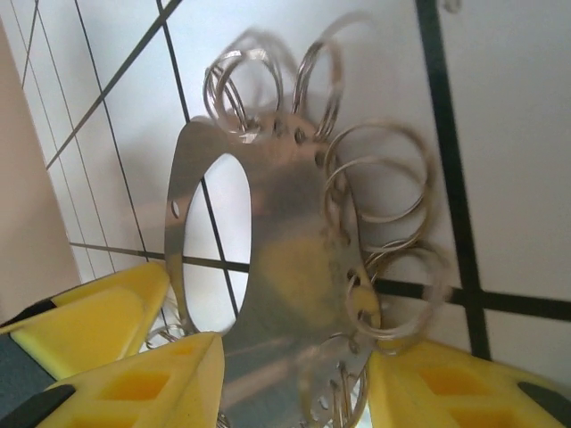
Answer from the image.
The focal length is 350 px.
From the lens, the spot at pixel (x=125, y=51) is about 6.7 inches away.
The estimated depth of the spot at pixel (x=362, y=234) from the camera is 3.5 inches.
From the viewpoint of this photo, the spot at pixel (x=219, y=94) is 4.7 inches away.
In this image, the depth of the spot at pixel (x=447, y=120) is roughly 2.6 inches.
